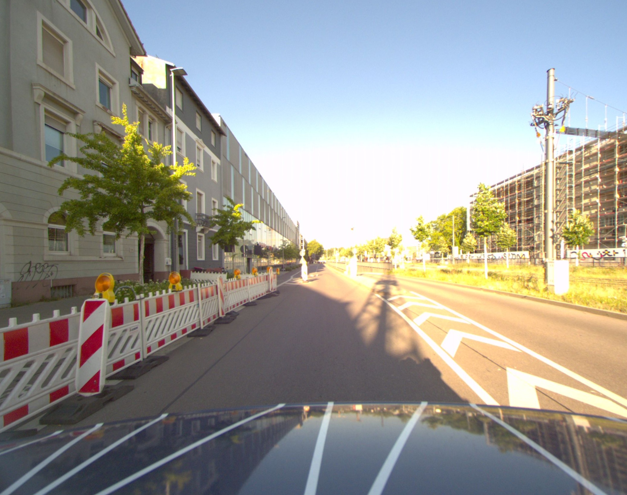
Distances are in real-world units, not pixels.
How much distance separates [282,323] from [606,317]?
26.4 ft

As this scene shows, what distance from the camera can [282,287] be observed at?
1896 cm

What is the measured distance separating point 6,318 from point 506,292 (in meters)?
17.2

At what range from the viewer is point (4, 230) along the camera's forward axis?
9.82m

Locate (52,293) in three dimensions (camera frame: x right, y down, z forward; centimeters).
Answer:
(-1017, 185, 1148)

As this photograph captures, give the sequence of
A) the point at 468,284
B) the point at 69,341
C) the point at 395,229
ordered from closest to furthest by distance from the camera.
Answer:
the point at 69,341, the point at 468,284, the point at 395,229

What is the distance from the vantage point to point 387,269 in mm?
35829

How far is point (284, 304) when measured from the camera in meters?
11.0

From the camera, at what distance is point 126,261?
1537cm

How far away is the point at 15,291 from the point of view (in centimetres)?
996

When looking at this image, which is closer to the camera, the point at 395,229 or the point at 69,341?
the point at 69,341

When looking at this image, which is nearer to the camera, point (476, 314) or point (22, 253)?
point (476, 314)

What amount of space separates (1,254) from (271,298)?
29.7 feet

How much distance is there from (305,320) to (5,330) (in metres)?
7.36

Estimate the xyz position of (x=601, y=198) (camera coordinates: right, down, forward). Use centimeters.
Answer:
(4777, -808, 4319)

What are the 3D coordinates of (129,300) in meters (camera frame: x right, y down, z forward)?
(-6.11, 1.81, 9.60)

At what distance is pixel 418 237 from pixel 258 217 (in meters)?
29.8

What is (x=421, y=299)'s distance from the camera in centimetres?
1086

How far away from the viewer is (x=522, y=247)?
5982 centimetres

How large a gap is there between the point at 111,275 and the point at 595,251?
5928 cm

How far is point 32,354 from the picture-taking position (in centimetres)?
285

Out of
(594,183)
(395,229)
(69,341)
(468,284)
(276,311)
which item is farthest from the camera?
(594,183)

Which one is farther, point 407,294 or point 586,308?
point 407,294
